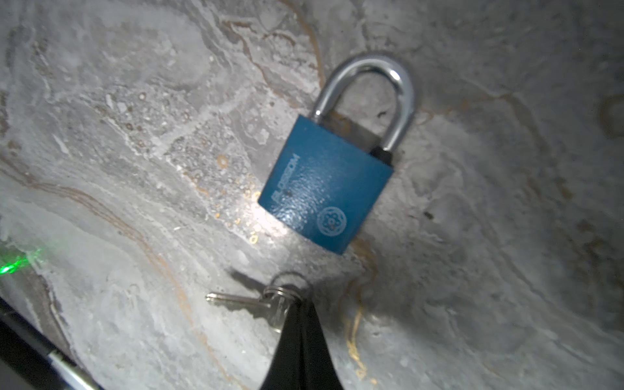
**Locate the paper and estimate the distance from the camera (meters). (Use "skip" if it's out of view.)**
skip

**Tell me the distance between pixel (182, 214) and pixel (404, 261).**
0.100 m.

**Give a pixel on the blue padlock, and its distance along the optical axis in meters. (Use "skip" if it's out of view.)**
(326, 188), 0.074 m

**Depth to pixel (356, 261), please.**
0.091 m.

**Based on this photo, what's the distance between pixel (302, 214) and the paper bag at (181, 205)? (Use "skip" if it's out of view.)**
skip

**Find the keys. Give the pixel, then the depth in meters. (Use "skip" if it's out of view.)**
(257, 304), 0.103 m

